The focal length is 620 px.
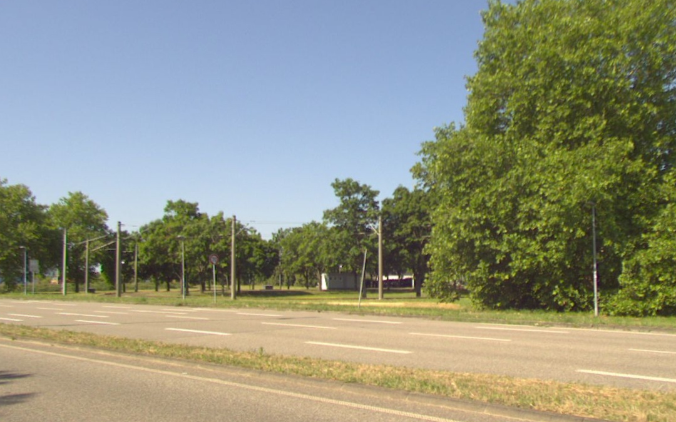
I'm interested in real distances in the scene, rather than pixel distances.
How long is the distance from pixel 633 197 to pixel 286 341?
18.1m

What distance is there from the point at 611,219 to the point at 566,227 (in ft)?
6.84

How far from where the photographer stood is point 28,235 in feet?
262

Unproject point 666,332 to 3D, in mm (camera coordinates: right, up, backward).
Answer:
(9625, -3459, -17689)

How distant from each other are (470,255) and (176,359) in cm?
2034

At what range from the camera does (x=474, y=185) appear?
29042mm

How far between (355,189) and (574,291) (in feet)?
125

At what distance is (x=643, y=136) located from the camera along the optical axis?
30.6 m

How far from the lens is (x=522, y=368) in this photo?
1073 cm

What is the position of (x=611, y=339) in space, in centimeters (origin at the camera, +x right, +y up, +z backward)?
(742, -338, -1639)

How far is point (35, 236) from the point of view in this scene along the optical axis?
81.0 meters

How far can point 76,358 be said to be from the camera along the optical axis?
11.4m

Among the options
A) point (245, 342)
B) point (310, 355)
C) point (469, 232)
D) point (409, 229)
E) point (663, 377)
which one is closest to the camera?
point (663, 377)

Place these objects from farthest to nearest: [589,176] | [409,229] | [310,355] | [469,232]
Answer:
1. [409,229]
2. [469,232]
3. [589,176]
4. [310,355]

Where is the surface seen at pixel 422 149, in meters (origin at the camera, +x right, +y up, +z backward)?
(4.16, 2.88, -30.73)

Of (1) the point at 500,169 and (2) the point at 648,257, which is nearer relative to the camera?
(2) the point at 648,257

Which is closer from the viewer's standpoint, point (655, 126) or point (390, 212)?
point (655, 126)

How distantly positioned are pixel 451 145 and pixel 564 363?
19.2 meters

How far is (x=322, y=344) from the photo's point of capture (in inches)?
593

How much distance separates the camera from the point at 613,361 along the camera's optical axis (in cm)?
1155

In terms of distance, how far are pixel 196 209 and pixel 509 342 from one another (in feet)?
202

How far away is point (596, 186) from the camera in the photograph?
2471 cm

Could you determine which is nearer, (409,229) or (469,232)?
(469,232)
